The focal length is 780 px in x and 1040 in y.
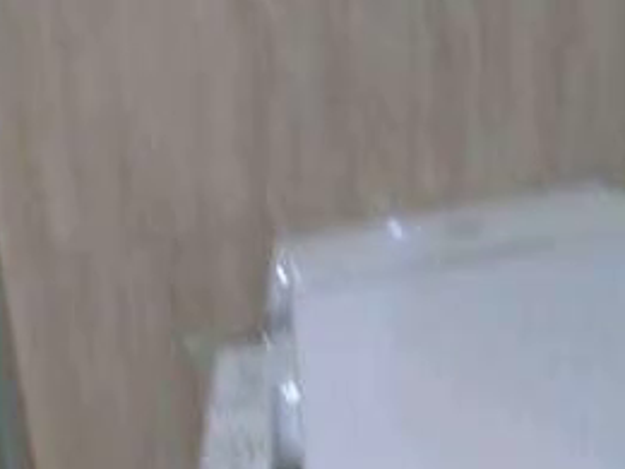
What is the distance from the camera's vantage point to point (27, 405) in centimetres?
103.3

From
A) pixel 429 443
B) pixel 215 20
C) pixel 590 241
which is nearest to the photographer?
pixel 429 443

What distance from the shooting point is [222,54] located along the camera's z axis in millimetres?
997

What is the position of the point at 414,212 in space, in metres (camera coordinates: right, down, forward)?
(0.133, -0.020, 1.013)

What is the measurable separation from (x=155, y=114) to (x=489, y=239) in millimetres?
463

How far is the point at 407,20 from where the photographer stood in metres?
1.001

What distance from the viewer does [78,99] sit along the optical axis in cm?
99.6

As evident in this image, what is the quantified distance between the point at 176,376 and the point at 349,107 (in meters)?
0.346

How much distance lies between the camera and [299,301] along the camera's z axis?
2.320 ft

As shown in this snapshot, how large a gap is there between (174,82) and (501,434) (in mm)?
600

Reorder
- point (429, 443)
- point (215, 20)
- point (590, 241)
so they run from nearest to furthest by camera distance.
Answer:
1. point (429, 443)
2. point (590, 241)
3. point (215, 20)

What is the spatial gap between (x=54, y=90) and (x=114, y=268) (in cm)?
17.8

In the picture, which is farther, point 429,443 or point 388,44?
point 388,44

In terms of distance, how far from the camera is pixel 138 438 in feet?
3.404

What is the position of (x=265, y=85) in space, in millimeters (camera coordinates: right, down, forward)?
(-57, -138, 1001)

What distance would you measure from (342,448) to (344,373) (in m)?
0.070

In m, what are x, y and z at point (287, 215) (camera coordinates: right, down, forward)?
(-0.030, -0.017, 1.016)

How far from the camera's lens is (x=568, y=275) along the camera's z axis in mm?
673

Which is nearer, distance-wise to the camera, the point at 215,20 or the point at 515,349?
the point at 515,349

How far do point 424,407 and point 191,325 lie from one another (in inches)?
20.02

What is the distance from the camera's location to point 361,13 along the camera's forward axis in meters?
0.998

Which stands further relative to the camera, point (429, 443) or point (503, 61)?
point (503, 61)

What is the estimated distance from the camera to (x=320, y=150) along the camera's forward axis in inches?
39.79
